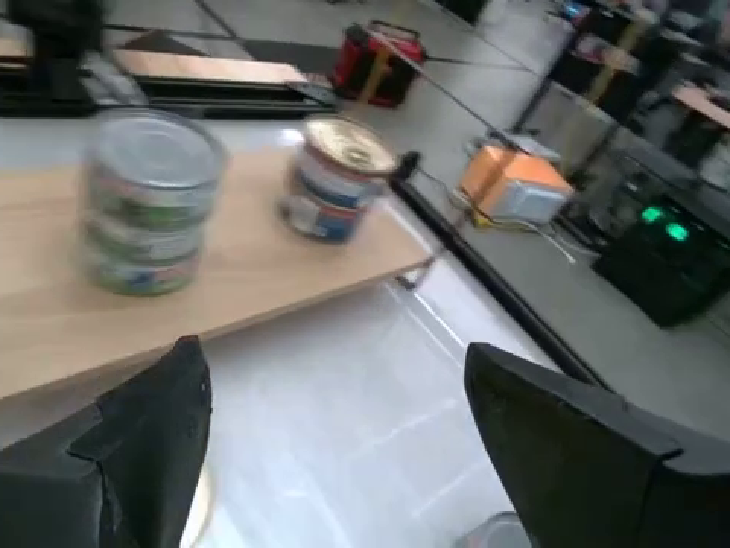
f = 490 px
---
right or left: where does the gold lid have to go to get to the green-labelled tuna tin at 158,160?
left
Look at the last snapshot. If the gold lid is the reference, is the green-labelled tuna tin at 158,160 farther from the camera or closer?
closer
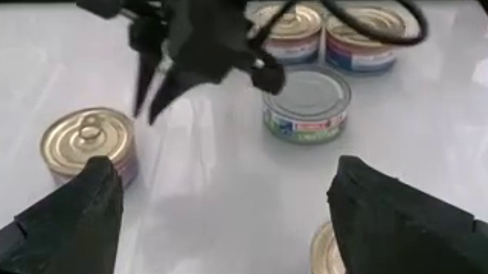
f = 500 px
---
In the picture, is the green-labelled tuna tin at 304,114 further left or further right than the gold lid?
right
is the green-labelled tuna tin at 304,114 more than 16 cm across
No
